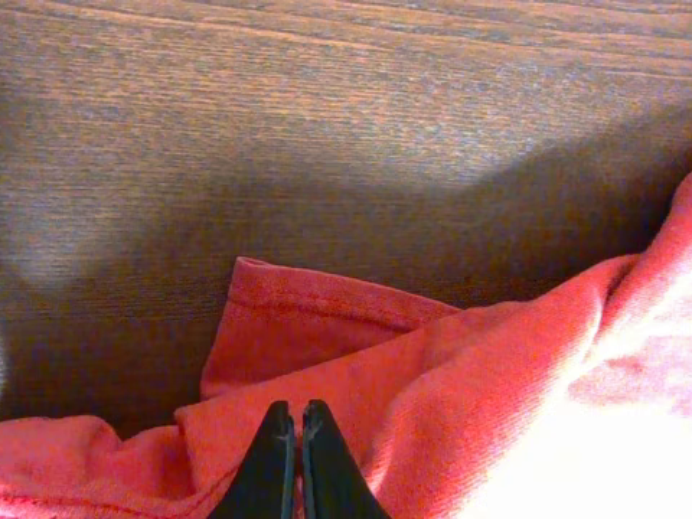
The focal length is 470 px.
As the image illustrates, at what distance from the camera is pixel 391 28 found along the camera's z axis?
6.42 inches

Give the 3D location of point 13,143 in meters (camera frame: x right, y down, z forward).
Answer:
(-0.104, -0.037, 0.137)

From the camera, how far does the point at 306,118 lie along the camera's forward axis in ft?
0.530

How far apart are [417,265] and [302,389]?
6.6 centimetres

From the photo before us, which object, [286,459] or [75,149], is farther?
[75,149]

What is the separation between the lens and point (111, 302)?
15.6 centimetres

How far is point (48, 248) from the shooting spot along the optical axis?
14.6 cm

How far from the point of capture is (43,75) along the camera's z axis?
13.6cm

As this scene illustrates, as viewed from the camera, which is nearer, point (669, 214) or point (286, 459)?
point (286, 459)

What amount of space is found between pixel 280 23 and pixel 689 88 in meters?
0.170

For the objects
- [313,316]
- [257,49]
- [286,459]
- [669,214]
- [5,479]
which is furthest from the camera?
[669,214]

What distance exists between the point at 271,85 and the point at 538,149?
10.6 centimetres

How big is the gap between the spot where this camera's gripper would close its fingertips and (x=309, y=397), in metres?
0.065

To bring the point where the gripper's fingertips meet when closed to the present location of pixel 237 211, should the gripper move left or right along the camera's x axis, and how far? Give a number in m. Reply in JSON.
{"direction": "left", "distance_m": 0.029}

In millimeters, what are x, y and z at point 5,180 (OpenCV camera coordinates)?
(-108, -25, 139)

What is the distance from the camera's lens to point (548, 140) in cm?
19.0

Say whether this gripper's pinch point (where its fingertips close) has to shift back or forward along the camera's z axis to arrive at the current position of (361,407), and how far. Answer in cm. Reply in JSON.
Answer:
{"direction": "forward", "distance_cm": 6.2}

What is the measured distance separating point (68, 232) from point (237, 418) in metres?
0.083

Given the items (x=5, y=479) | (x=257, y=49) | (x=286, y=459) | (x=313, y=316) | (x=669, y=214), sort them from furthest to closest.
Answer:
(x=669, y=214)
(x=313, y=316)
(x=257, y=49)
(x=5, y=479)
(x=286, y=459)

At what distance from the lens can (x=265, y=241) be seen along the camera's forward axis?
0.547 feet

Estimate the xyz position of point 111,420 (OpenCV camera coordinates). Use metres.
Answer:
(-0.087, 0.059, 0.165)

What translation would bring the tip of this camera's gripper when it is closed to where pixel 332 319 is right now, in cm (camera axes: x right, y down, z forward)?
(0.4, -1.2, 7.9)

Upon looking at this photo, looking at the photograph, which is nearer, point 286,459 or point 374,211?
point 286,459

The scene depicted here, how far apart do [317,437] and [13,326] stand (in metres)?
0.131

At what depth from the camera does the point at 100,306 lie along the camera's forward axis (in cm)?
15.5

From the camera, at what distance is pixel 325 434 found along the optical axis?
0.250 ft

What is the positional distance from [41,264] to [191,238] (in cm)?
5.0
